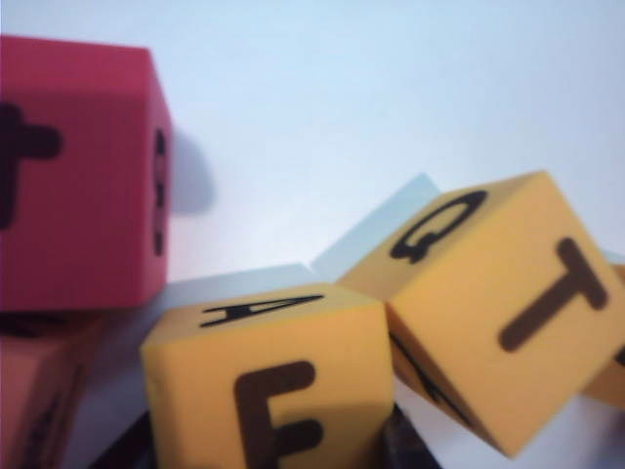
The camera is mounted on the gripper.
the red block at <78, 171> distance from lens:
0.08m
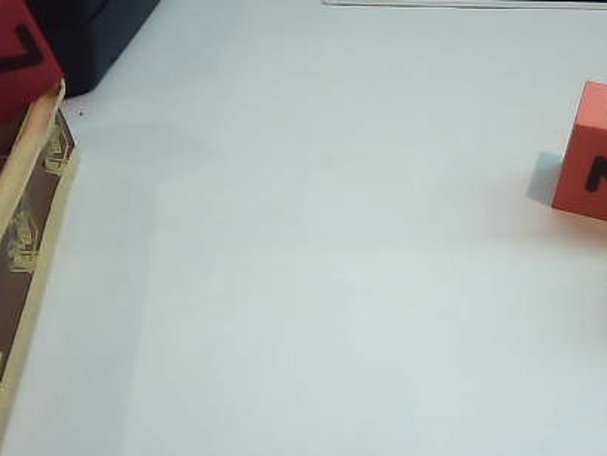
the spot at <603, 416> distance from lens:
0.24m
